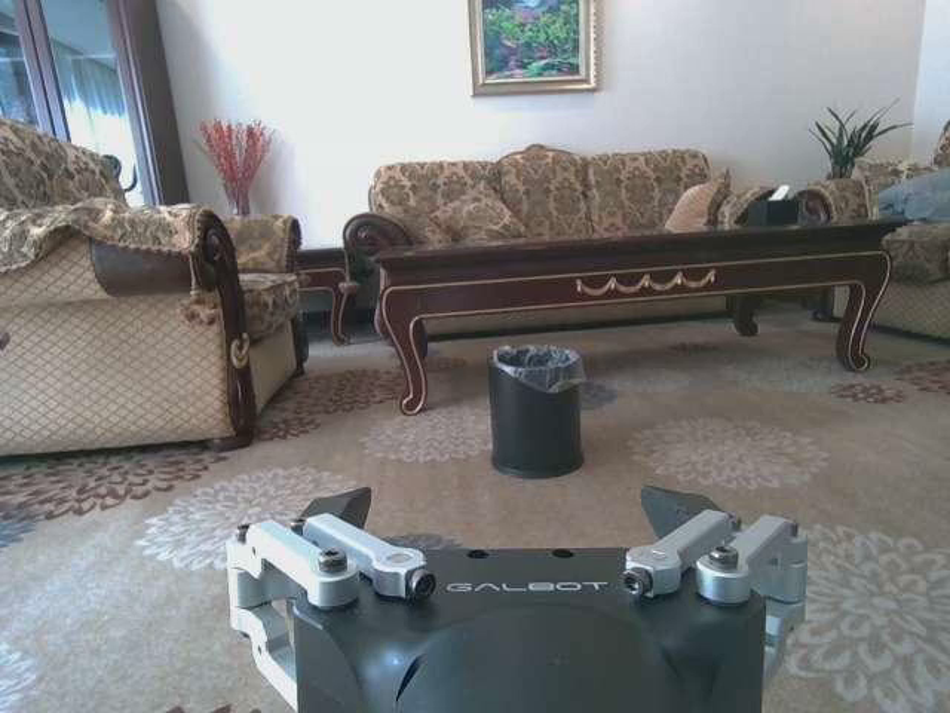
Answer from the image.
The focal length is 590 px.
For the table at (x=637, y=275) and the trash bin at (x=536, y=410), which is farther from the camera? table
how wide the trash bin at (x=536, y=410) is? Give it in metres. 0.21
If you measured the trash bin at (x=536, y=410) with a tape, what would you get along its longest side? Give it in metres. 0.32
